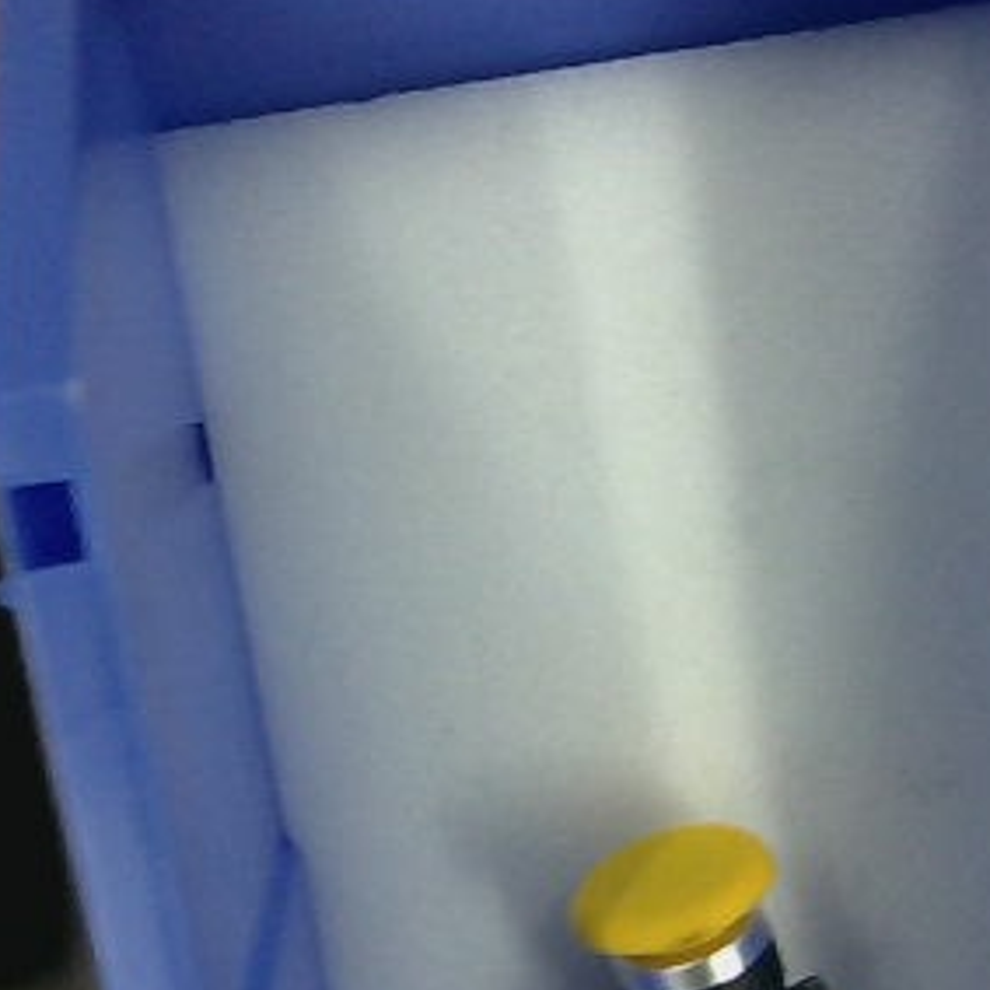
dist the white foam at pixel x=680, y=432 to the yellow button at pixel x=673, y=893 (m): 0.08
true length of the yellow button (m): 0.04
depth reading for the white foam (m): 0.30
